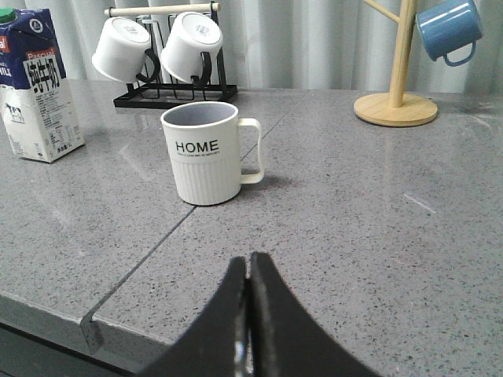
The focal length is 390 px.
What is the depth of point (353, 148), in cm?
53.4
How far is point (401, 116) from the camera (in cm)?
58.8
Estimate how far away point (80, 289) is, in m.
0.337
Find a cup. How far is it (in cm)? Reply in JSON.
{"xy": [201, 129], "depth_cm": 38.4}
